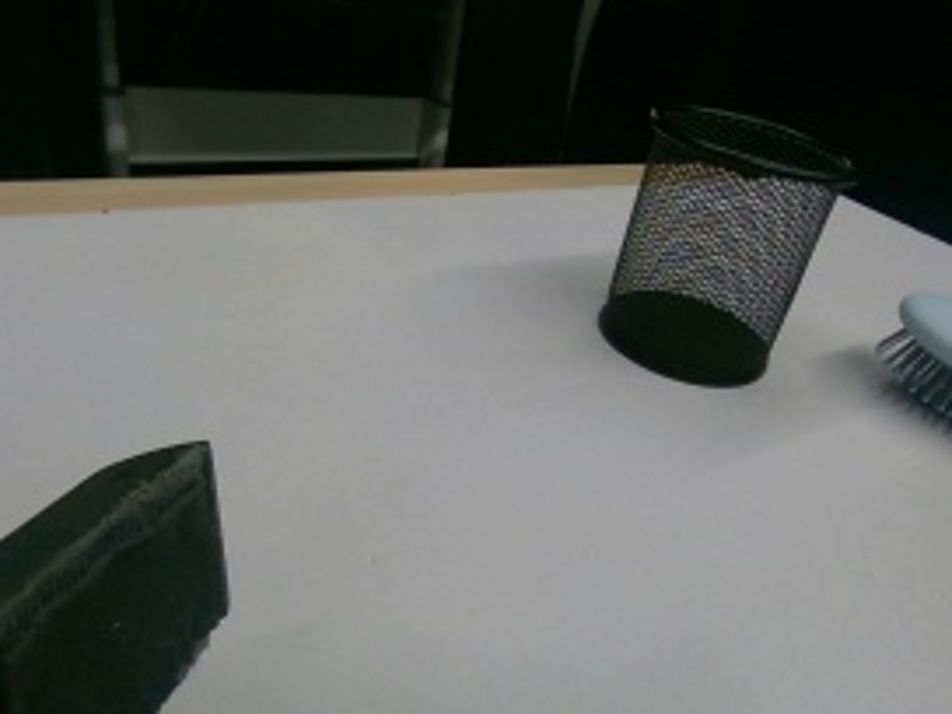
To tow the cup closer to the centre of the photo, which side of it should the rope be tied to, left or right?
left
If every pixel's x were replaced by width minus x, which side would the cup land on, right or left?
left
